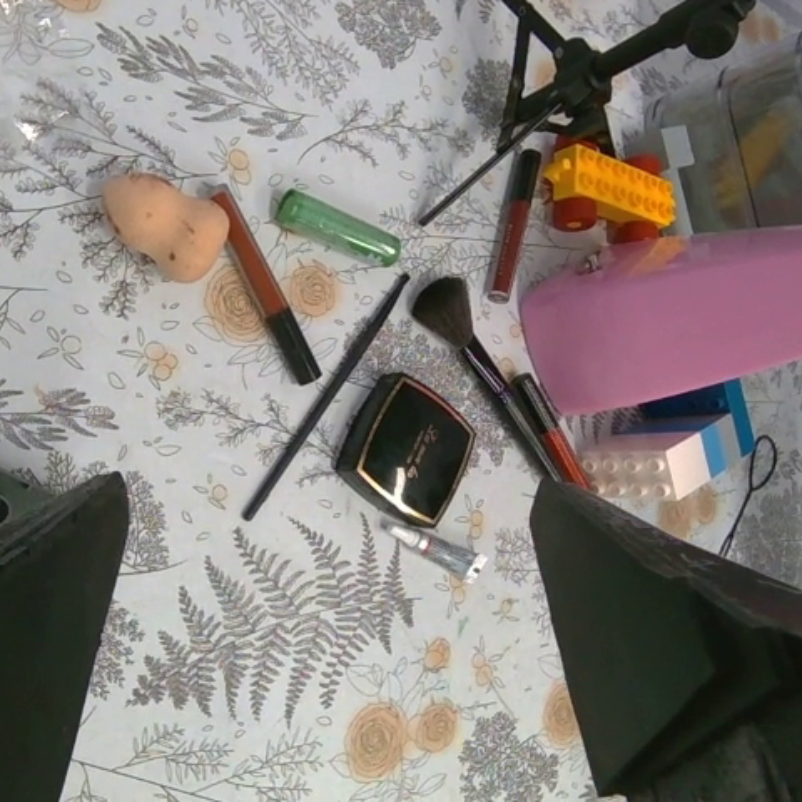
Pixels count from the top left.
Planning a pinch grasp on the black square compact at (403, 455): how wide is it?
About 2.7 inches
Find the depth of the black square compact at (403, 455).
About 14.7 inches
I want to know how far the green tube at (304, 216) is from the camera.
About 14.0 inches
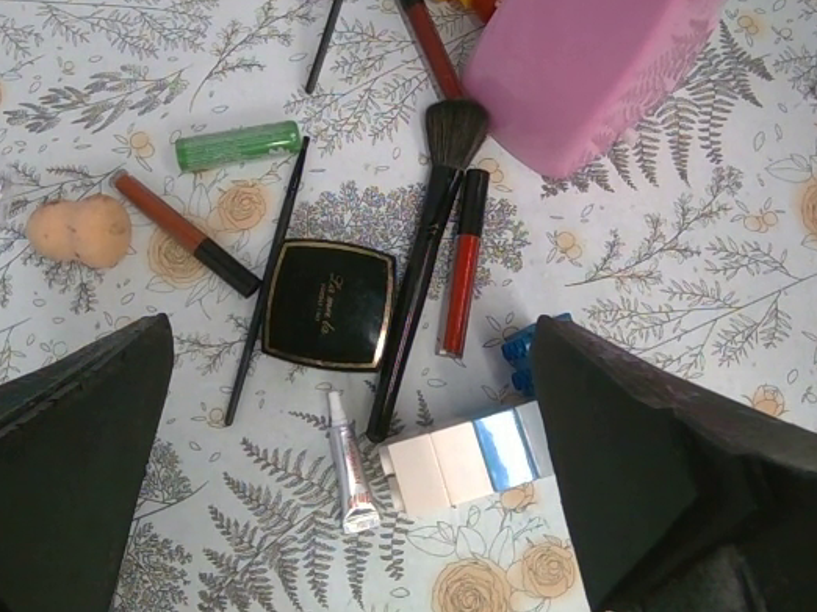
Find the depth of the green tube at (244, 144).
About 14.7 inches
I want to know how far the black-handled brush at (457, 116) is from the camera.
About 14.6 inches
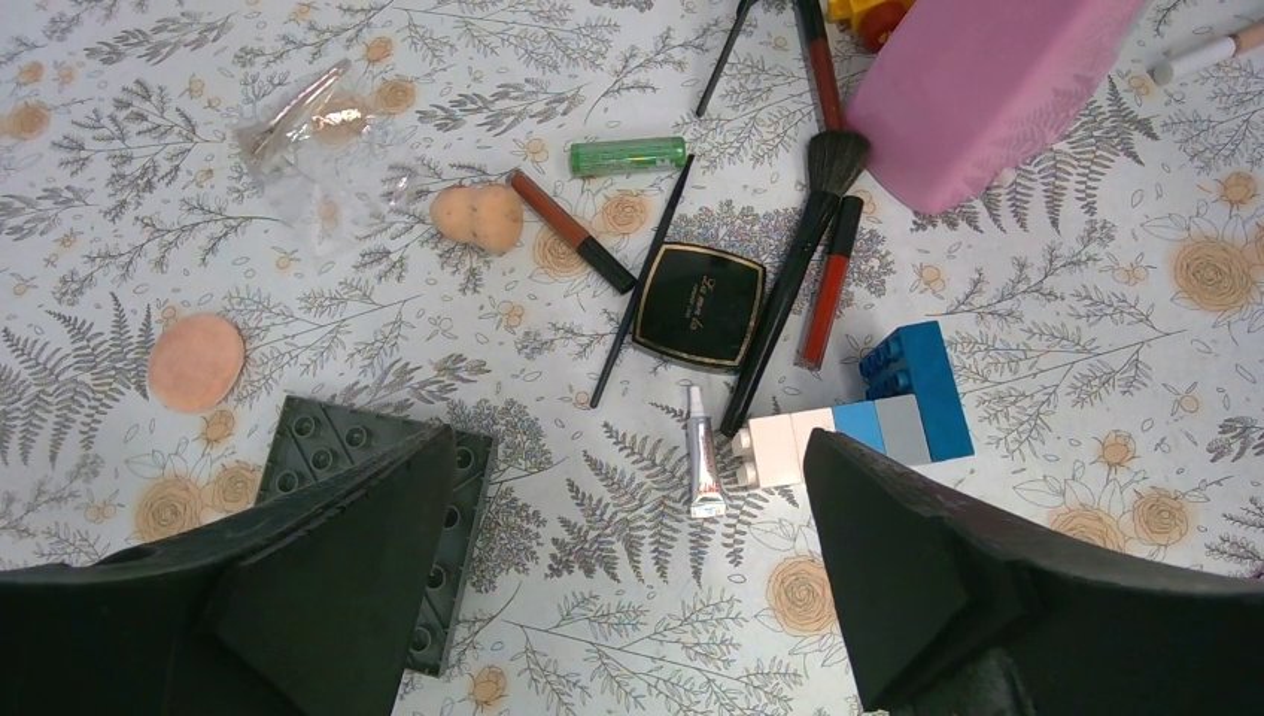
Find the depth of the black square compact at (704, 284).
About 14.0 inches
I want to know how far the green tube at (634, 155) is from the camera.
About 14.9 inches
